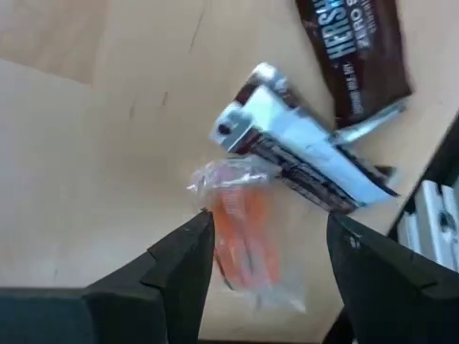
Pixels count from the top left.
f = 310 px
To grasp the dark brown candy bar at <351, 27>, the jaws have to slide right.
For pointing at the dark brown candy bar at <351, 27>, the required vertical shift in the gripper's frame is up.
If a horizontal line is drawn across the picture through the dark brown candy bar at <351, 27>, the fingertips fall below it.
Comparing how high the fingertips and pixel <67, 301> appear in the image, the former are higher.
